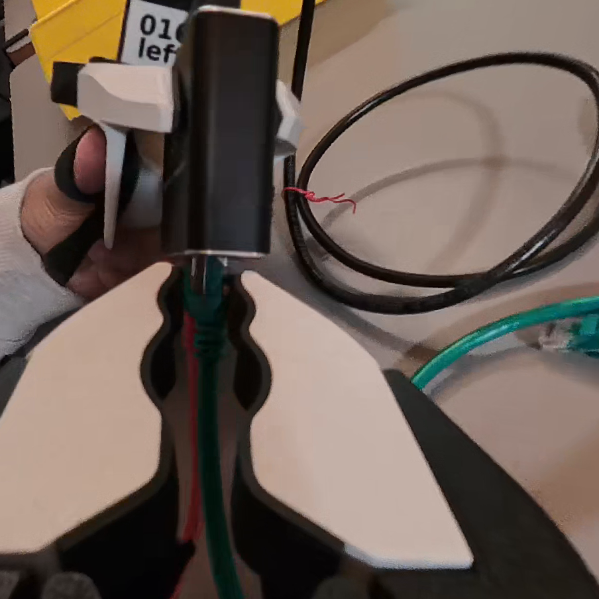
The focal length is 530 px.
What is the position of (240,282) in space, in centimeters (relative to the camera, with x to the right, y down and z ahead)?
(-1.4, -0.4, 12.0)

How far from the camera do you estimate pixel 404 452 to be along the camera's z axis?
8.3 cm

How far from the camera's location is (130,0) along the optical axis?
0.773ft

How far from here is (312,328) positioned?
0.352 ft

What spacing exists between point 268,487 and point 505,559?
3.0cm

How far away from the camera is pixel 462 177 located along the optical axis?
0.948 feet

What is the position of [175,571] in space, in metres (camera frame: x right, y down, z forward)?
(-0.050, 0.106, 0.201)

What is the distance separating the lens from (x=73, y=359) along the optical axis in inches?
3.55

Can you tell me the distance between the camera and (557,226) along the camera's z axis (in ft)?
0.791

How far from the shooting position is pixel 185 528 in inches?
8.42

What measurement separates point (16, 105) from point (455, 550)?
63.6 cm

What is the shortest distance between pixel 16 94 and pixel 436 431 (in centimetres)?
64.4

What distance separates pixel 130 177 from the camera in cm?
18.2

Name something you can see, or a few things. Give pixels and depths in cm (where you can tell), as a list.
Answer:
- looped black cord (435, 281)
- switch (223, 135): 12.6 cm
